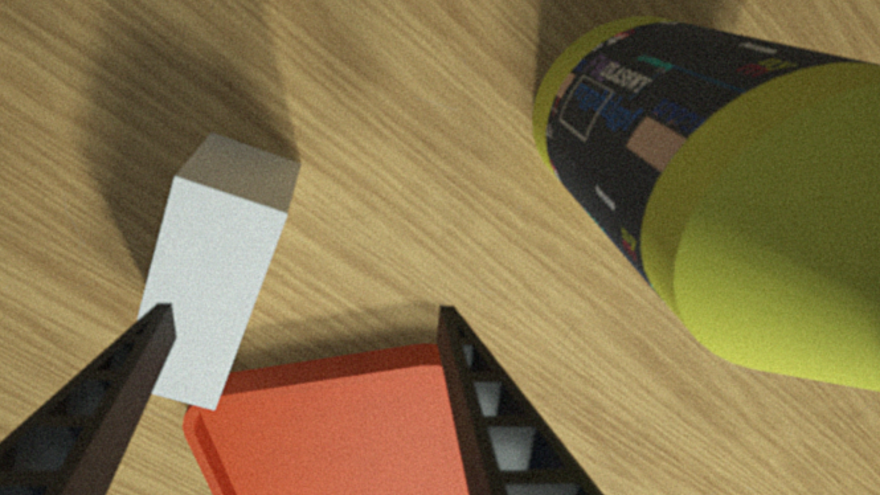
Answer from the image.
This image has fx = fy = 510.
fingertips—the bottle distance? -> 11.1 centimeters
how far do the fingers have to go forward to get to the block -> 1.6 centimeters
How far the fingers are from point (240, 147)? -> 6.7 centimeters
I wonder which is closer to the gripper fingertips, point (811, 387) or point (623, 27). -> point (623, 27)
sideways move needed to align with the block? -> left 2.9 centimeters
